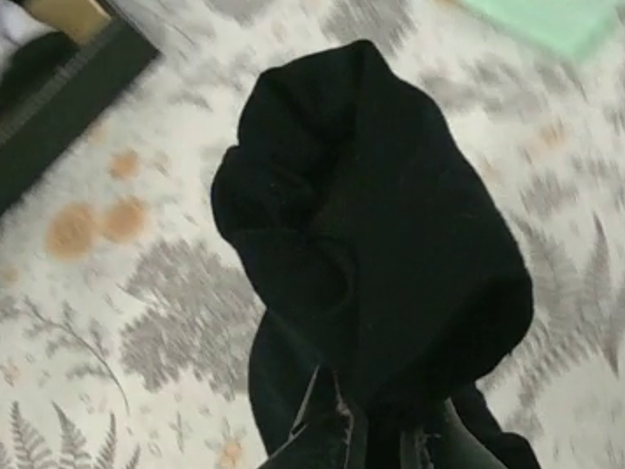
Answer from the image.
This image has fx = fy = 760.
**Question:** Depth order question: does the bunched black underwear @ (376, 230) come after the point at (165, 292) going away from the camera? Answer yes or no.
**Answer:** No.

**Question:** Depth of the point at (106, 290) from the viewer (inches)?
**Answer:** About 19 in.

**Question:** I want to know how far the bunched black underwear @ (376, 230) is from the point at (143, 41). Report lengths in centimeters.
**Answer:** About 42 cm.

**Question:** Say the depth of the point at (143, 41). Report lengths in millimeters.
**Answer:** About 505 mm.

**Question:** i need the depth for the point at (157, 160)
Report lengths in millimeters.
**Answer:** About 492 mm.

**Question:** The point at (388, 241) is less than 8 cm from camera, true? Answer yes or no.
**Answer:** No.

